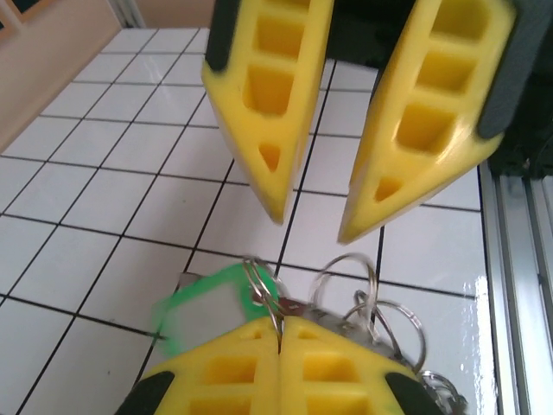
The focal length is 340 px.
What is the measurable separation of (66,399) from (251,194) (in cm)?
27.6

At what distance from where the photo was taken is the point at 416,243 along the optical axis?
0.351m

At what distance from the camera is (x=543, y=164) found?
37.2 cm

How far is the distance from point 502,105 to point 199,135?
0.466m

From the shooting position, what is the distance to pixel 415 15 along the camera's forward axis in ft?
0.240

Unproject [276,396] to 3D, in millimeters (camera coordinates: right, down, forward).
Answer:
(0, 32, 57)

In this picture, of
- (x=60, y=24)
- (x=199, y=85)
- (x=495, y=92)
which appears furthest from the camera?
(x=60, y=24)

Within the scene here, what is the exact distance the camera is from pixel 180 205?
429 mm

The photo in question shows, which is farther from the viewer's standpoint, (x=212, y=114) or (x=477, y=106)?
(x=212, y=114)

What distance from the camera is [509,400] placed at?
10.30 inches

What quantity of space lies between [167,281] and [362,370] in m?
0.334

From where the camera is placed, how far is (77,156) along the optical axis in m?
0.515

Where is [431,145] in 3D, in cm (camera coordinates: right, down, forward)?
(3.8, -1.6, 8.3)

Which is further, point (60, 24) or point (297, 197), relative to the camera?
point (60, 24)

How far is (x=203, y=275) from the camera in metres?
0.366

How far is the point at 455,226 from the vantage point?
0.355 metres

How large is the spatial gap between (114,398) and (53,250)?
0.207 m

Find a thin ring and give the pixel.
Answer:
(260,280)

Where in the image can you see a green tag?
[208,312]
